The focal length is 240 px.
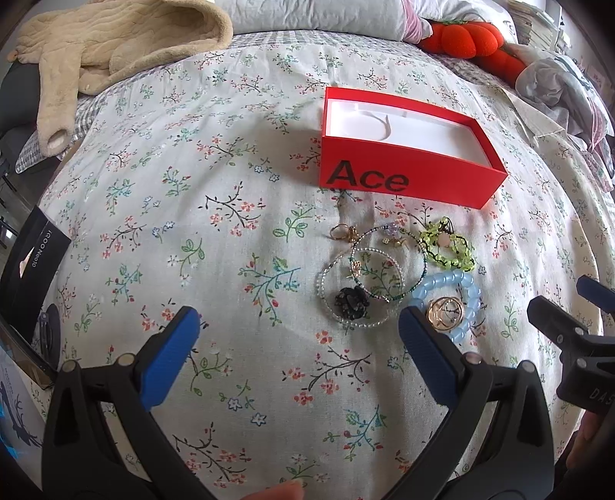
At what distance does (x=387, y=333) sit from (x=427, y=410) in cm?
6.7

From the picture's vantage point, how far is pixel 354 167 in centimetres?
18.2

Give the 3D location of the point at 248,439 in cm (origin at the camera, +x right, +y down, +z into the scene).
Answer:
(-3.0, 12.3, 10.8)

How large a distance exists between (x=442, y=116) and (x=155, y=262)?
319mm

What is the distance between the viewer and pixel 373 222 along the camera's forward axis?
0.188 m

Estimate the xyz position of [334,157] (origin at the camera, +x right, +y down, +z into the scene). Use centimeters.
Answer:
(3.0, -6.6, 17.5)

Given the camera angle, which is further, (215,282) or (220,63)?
(220,63)

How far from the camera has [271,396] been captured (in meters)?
0.125

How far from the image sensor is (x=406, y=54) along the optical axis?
0.368 m

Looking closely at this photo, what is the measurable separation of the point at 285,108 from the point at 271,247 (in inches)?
8.23

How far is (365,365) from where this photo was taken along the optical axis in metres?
0.140

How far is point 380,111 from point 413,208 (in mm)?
108

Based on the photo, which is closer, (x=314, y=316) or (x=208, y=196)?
(x=314, y=316)

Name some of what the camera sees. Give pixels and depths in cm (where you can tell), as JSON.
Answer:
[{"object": "thin bead bracelet", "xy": [388, 265]}, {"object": "bed", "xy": [215, 162], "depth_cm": 23.0}, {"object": "red box", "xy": [403, 181], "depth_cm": 18.6}, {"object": "green bracelet", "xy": [447, 250]}, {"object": "gold ring", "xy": [445, 314]}, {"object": "pearl bracelet", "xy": [326, 277]}]

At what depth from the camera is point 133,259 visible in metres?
0.174

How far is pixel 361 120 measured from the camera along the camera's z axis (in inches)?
8.13

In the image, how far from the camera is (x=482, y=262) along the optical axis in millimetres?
164

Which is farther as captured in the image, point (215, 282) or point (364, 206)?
point (364, 206)
